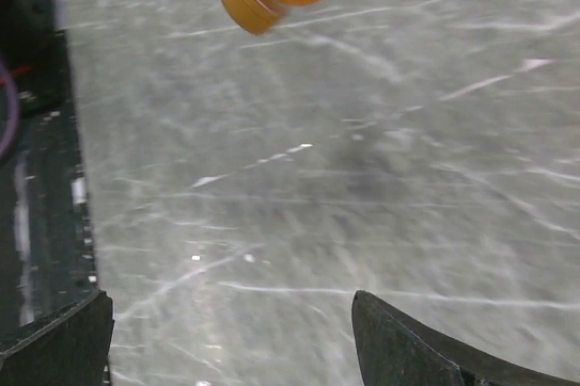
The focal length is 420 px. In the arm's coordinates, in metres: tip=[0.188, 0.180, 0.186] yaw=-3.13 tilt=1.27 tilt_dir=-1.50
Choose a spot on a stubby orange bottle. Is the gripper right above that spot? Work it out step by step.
Stubby orange bottle: at (251, 18)
Spot straight below the gripper: (290, 364)
Gap right in the picture ≈ 0.004 m
Gap up in the picture ≈ 0.165 m
Picture right, in the arm's axes = (cos(yaw), sin(yaw)) = (cos(-3.13), sin(-3.13)) = (-1.000, -0.012)
Picture up, in the arm's axes = (-sin(yaw), cos(yaw)) = (0.012, -1.000)
Move = gap right × picture right + gap up × picture up = 0.004 × (-1.000, -0.012) + 0.165 × (0.012, -1.000) = (-0.002, -0.165) m
Goal = tip + move = (0.188, 0.180) + (-0.002, -0.165) = (0.186, 0.015) m
Length of the move = √((-0.002)² + (-0.165)²) = 0.165 m
Lined up (within 0.02 m)? 0.165 ≥ 0.02, so no
